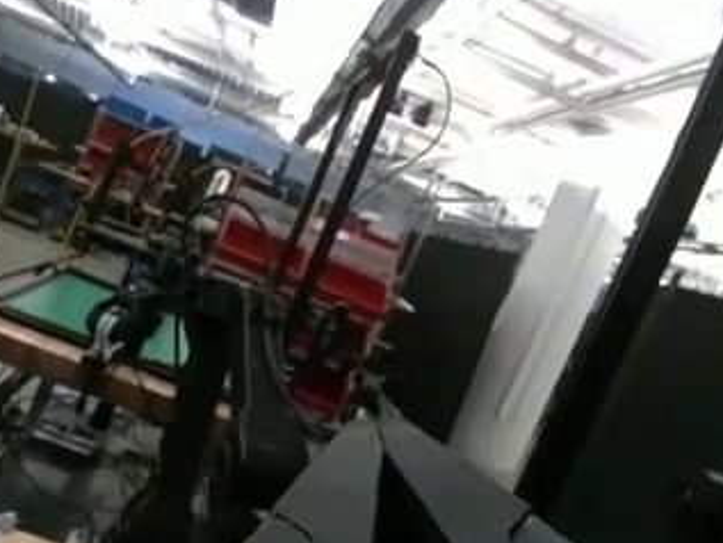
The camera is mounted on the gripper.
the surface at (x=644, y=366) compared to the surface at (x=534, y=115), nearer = surface at (x=644, y=366)
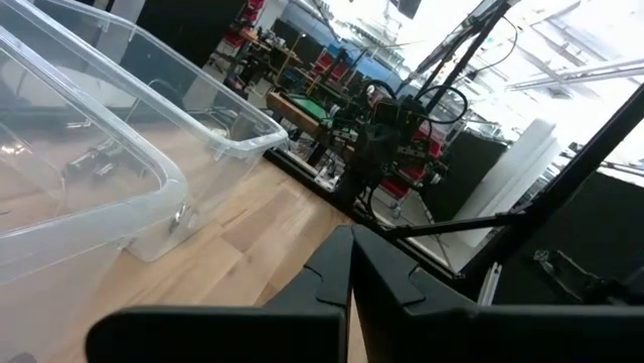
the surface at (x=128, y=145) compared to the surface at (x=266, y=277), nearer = surface at (x=128, y=145)
